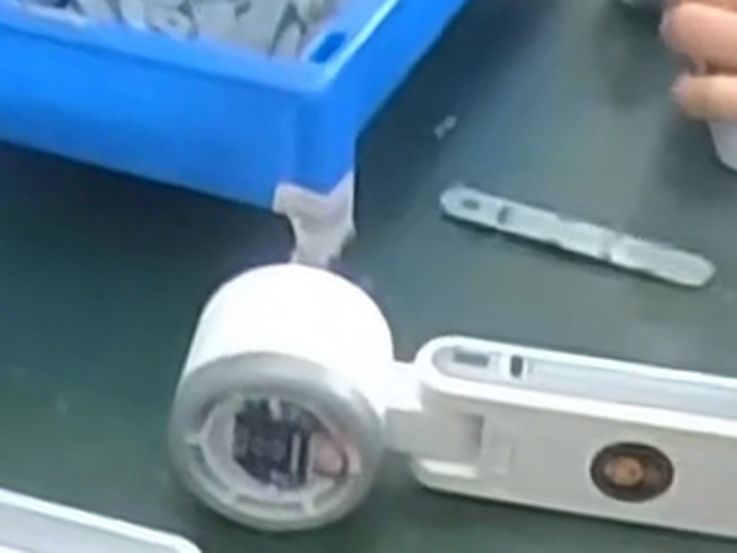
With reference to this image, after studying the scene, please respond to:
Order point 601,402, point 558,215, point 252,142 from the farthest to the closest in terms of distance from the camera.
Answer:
point 558,215, point 252,142, point 601,402

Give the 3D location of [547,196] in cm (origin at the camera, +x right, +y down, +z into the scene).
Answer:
(6.4, -2.9, 59.6)

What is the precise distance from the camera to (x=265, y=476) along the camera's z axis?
18.07 inches

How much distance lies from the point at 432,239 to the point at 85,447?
150 millimetres

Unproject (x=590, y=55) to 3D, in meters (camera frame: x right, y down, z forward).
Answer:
(0.095, -0.095, 0.713)

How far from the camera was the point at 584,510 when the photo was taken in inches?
18.46

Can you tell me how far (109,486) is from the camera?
48.9cm

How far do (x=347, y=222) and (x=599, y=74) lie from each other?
0.608 ft

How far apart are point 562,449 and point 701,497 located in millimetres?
40

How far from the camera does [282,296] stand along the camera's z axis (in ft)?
1.538

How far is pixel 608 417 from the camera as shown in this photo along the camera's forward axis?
45.0 centimetres

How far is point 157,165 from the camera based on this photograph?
553 millimetres

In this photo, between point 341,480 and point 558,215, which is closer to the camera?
point 341,480

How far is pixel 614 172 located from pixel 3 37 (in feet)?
0.749

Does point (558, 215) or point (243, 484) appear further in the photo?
point (558, 215)

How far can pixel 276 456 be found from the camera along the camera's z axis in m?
0.454

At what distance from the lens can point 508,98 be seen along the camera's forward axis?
66.5 centimetres

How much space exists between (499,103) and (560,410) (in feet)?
0.782

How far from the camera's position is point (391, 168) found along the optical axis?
0.612 meters

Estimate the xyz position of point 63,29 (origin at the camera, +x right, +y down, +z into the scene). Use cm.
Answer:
(-9.8, -8.0, 52.3)

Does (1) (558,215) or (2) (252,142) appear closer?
(2) (252,142)

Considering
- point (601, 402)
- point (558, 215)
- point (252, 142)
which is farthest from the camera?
point (558, 215)

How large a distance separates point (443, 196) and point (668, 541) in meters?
0.170
